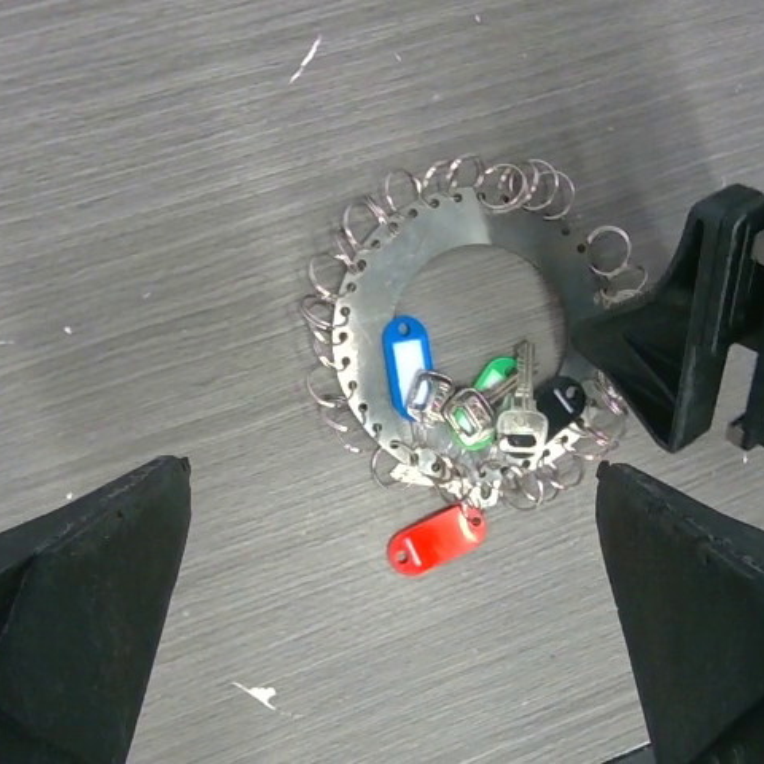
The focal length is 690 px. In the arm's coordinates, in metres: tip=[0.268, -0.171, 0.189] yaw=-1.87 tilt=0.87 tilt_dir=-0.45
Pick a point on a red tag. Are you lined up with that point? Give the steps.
Red tag: pixel (446, 534)
Spot straight below the gripper: (329, 420)
Gap right in the picture ≈ 0.056 m
Gap up in the picture ≈ -0.055 m
Picture right, in the arm's axes = (cos(yaw), sin(yaw)) = (cos(-1.87), sin(-1.87)) = (-0.295, -0.956)
Picture up, in the arm's axes = (-sin(yaw), cos(yaw)) = (0.956, -0.295)
Move = gap right × picture right + gap up × picture up = 0.056 × (-0.295, -0.956) + (-0.055) × (0.956, -0.295) = (-0.069, -0.037) m
Target = tip + move = (0.268, -0.171) + (-0.069, -0.037) = (0.199, -0.208) m
Distance to move = √((-0.069)² + (-0.037)²) = 0.078 m
Lined up (within 0.02 m)? 0.078 ≥ 0.02, so no
